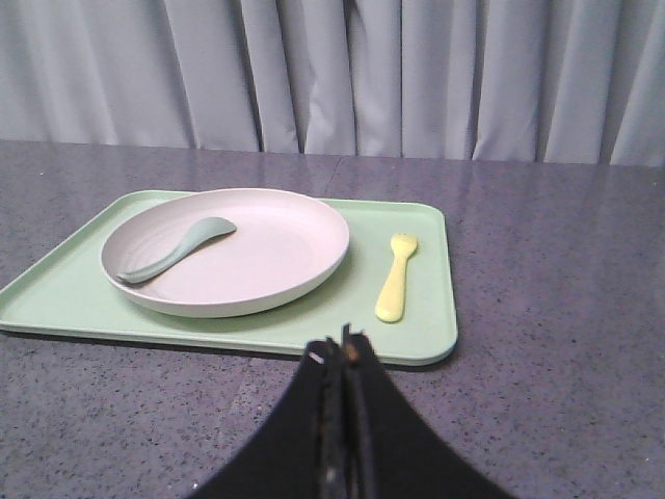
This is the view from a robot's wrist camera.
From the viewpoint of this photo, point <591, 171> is 70.9 cm away.
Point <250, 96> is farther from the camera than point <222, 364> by 42.1 cm.
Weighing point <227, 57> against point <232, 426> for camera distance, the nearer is point <232, 426>.
